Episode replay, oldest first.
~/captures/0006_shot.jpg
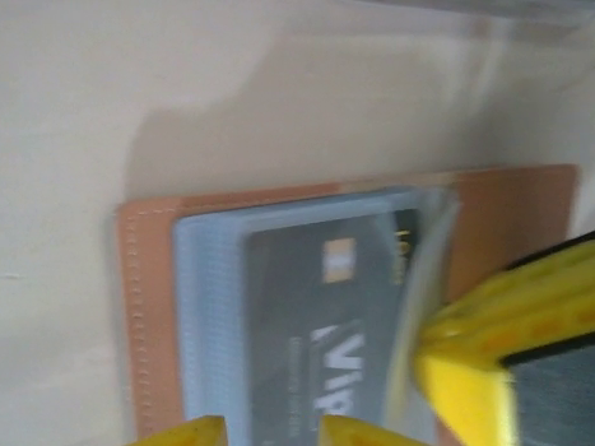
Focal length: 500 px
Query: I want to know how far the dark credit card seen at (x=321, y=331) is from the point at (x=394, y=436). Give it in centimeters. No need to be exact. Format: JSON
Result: {"answer_cm": 5}
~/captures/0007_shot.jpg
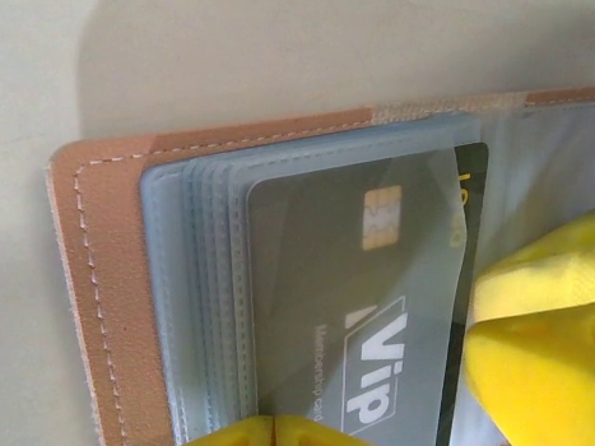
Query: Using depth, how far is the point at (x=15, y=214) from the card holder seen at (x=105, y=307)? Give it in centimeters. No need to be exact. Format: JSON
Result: {"answer_cm": 2}
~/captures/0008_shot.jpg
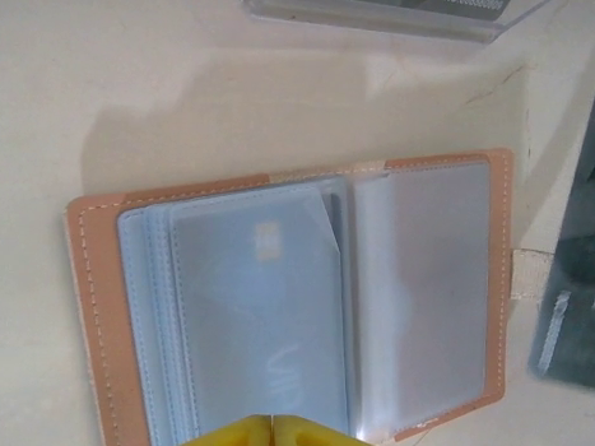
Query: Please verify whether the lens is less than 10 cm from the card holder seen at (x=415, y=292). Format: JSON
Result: {"answer": false}
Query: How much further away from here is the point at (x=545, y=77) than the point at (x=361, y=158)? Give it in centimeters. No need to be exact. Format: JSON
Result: {"answer_cm": 5}
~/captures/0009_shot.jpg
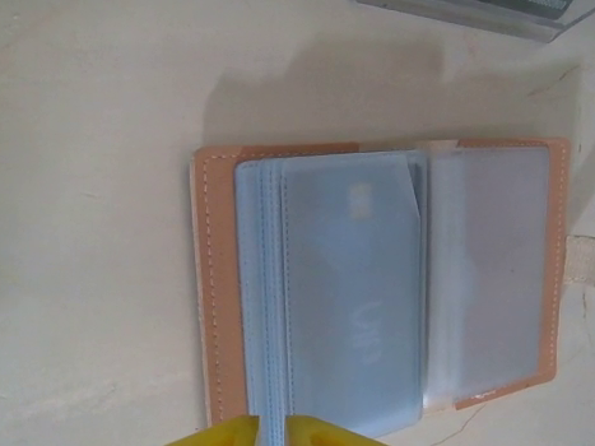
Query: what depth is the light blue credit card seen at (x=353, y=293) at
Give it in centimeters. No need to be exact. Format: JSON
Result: {"answer_cm": 16}
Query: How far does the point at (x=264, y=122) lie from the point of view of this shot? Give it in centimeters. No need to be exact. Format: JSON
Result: {"answer_cm": 15}
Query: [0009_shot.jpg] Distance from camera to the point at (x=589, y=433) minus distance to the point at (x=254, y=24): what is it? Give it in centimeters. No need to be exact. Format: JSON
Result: {"answer_cm": 12}
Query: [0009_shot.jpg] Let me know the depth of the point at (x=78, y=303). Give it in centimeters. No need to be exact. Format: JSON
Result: {"answer_cm": 13}
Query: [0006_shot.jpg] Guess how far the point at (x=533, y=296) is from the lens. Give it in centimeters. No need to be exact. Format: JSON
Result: {"answer_cm": 14}
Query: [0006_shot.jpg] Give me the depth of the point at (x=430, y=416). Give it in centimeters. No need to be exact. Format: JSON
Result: {"answer_cm": 16}
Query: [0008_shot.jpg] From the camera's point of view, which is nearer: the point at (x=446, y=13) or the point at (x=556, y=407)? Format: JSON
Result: {"answer": "point at (x=446, y=13)"}
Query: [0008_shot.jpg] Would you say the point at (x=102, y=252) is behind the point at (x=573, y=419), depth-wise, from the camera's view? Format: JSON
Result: {"answer": false}
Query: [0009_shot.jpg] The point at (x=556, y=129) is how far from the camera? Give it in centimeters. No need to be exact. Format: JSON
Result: {"answer_cm": 22}
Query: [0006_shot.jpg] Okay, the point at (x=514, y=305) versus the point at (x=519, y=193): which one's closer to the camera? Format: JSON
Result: {"answer": "point at (x=514, y=305)"}
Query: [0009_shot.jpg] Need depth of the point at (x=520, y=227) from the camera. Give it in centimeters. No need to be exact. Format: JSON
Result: {"answer_cm": 20}
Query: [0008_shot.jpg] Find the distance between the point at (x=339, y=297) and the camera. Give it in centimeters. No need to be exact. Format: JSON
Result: {"answer_cm": 15}
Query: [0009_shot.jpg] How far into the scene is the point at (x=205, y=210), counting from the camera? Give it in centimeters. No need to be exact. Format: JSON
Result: {"answer_cm": 14}
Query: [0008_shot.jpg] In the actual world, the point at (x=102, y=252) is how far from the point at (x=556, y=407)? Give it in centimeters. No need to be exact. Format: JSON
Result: {"answer_cm": 24}
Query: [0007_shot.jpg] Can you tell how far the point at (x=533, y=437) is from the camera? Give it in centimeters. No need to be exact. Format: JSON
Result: {"answer_cm": 9}
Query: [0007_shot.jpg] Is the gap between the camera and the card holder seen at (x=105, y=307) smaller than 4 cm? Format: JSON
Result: {"answer": false}
